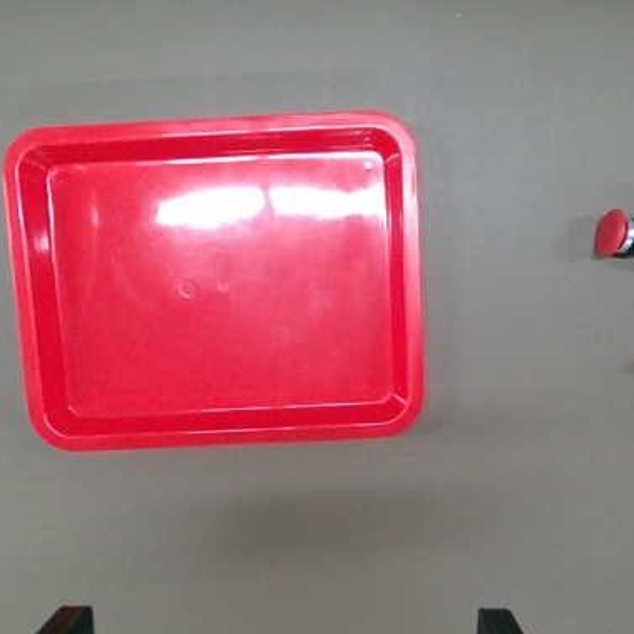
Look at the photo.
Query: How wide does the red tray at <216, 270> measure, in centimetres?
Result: 32.6 cm or so.
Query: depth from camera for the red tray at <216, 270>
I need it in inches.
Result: About 21.7 in.
